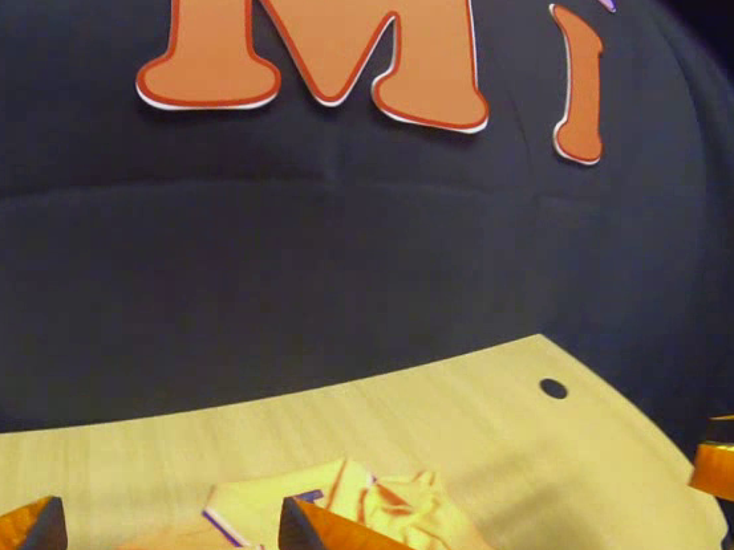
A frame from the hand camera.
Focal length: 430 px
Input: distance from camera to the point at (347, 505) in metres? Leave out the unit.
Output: 0.365
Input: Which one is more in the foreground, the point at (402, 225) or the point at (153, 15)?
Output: point at (153, 15)
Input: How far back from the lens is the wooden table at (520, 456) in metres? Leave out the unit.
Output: 0.509
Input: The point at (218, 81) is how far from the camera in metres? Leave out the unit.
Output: 0.308
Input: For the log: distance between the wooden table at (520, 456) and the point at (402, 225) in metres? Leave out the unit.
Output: 0.368
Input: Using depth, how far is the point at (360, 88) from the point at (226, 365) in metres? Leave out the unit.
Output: 0.378
